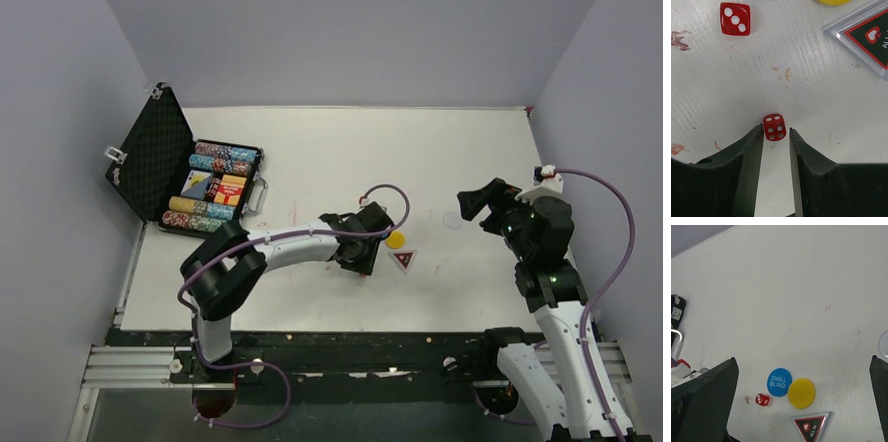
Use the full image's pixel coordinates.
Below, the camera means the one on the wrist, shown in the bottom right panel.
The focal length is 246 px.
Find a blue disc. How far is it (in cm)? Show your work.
Position in the image: (779, 383)
Edge pixels: (773, 395), (784, 369)
Size in the image = √((784 - 773)² + (395 - 369)²) = 28 px
Real size ≈ 4.9 cm
Depth = focal length · real size / size in the image = 246 · 4.9 / 28 = 43.1 cm
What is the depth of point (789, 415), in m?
0.402
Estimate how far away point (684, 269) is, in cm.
73.4
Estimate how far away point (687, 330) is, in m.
0.617
